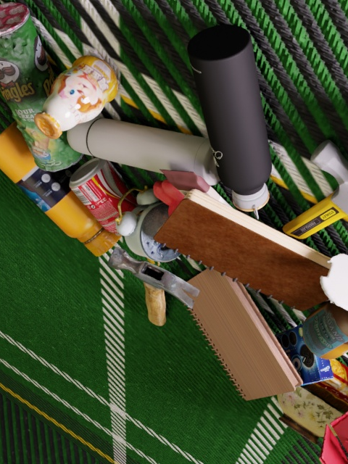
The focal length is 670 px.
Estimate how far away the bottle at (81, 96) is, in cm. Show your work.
Opposite edges: (42, 132), (112, 63)
Physical span parallel to the image plane ≈ 11.4 cm
Apparent span = √((112 - 42)² + (132 - 63)²) = 98 px
Depth = focal length · physical span / apparent span = 670 · 11.4 / 98 = 77.9 cm
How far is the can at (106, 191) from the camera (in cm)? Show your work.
Opposite edges: (70, 176), (118, 233)
Physical span parallel to the image plane ≈ 10.5 cm
Apparent span = √((118 - 70)² + (233 - 176)²) = 75 px
Depth = focal length · physical span / apparent span = 670 · 10.5 / 75 = 93.8 cm
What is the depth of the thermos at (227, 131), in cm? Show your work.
Opposite edges: (214, 26), (257, 216)
Physical span parallel to the image plane ≈ 20.5 cm
Apparent span = √((257 - 214)² + (216 - 26)²) = 195 px
Depth = focal length · physical span / apparent span = 670 · 20.5 / 195 = 70.4 cm
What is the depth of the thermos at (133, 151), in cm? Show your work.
Opposite edges: (66, 133), (216, 167)
Physical span parallel to the image plane ≈ 18.9 cm
Apparent span = √((216 - 66)² + (167 - 133)²) = 154 px
Depth = focal length · physical span / apparent span = 670 · 18.9 / 154 = 82.2 cm
